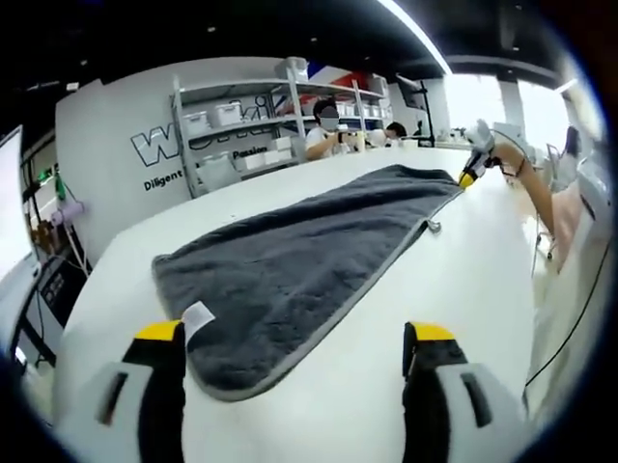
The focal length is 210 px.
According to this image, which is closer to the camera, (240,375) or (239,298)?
(240,375)

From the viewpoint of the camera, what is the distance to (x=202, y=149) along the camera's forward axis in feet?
6.943

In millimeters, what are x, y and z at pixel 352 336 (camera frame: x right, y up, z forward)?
(39, -86, 150)

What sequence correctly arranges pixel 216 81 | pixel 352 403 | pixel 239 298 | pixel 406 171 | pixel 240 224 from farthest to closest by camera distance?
pixel 216 81 > pixel 406 171 > pixel 240 224 > pixel 239 298 > pixel 352 403

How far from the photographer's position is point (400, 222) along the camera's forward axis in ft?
0.987

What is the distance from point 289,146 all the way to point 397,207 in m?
2.407

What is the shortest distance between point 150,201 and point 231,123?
1.314 m

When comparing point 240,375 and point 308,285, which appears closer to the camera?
point 240,375

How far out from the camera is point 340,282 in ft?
0.683

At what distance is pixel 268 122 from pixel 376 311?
255.7 cm

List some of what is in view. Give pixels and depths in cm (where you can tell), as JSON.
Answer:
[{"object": "white label", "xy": [197, 316]}, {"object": "towel", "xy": [299, 260], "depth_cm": 25.2}, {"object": "table", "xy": [463, 289], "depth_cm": 15.5}]

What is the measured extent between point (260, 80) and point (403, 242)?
2569mm

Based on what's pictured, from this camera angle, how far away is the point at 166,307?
0.703ft

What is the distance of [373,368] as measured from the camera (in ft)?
0.386

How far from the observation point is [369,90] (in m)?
3.971

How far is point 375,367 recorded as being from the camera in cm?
11.8

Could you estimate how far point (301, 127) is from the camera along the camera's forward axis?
246.9 centimetres

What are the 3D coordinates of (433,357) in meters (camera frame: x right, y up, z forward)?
(0.054, -0.053, 0.061)
